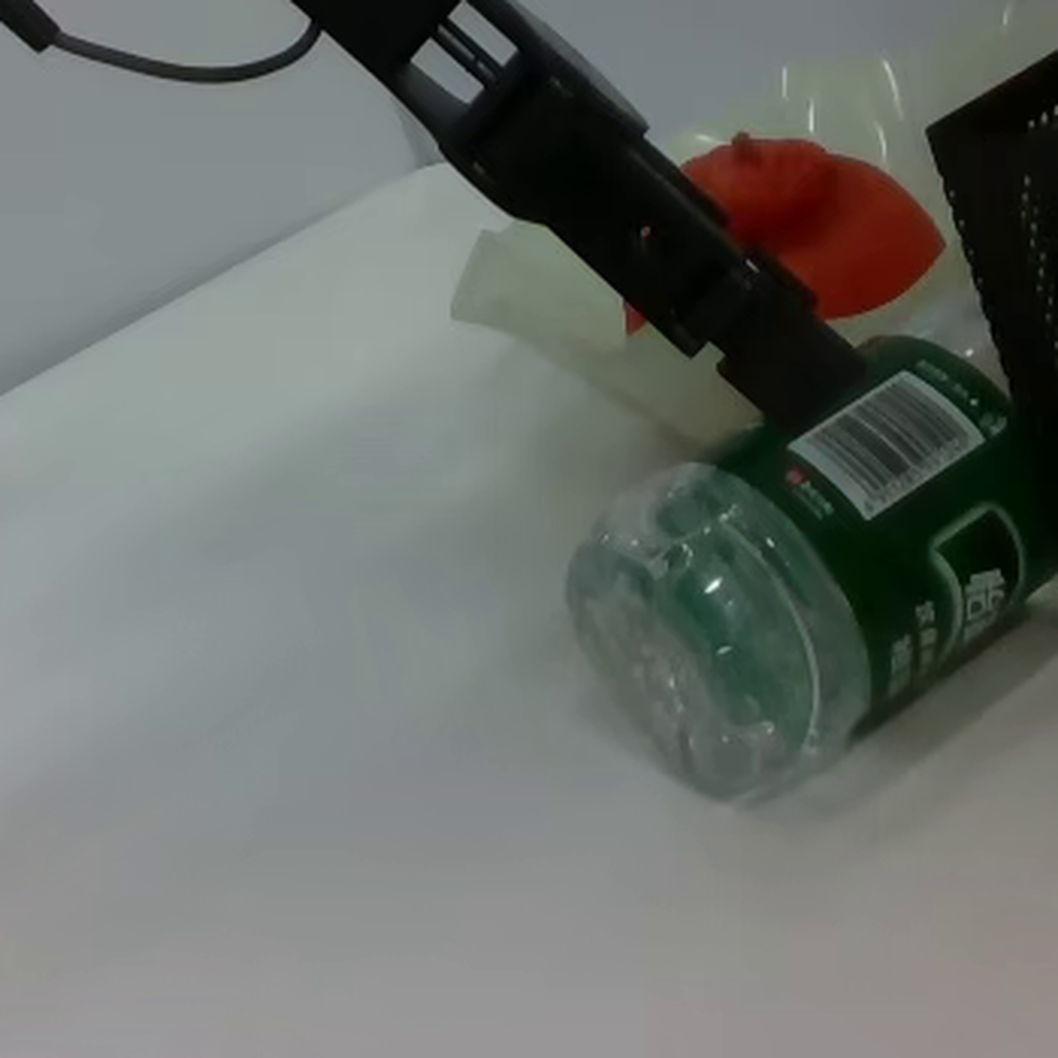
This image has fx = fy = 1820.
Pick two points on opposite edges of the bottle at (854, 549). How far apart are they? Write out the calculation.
Physical span: about 9.9 cm
Opposite edges: (616, 696), (1023, 446)
Span in pixels = sqrt((1023 - 616)^2 + (696 - 446)^2) = 478 px
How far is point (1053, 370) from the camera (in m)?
0.310
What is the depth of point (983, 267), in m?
0.309
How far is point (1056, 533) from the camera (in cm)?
33.8
